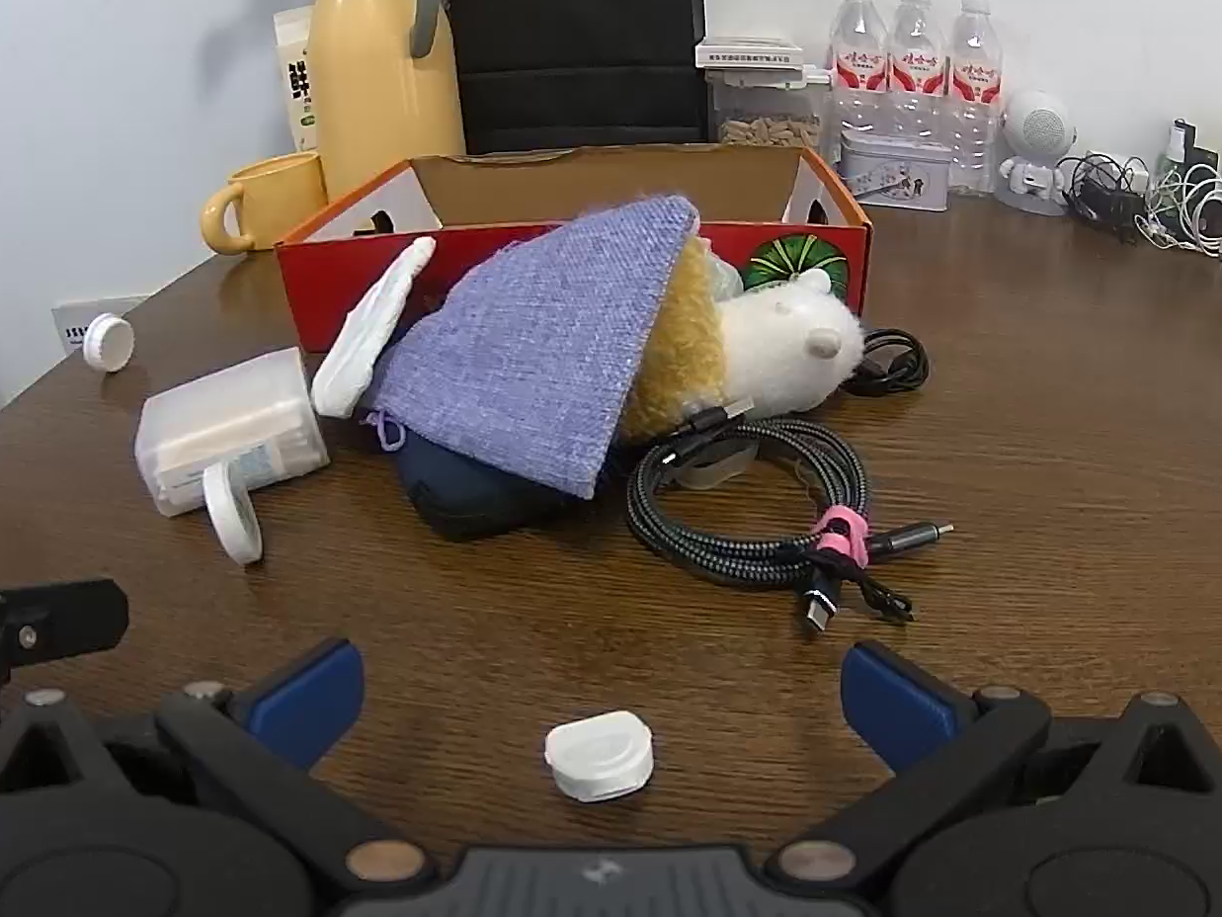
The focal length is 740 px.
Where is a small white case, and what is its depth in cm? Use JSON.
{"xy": [601, 755], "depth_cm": 17.9}
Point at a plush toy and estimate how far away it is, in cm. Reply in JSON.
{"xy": [761, 346], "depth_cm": 28.4}
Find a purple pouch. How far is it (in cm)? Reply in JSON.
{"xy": [549, 343], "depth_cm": 24.2}
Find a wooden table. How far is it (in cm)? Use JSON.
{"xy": [1098, 471], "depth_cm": 28.3}
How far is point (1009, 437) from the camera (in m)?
0.310
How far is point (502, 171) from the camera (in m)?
0.562
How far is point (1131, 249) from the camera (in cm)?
57.4
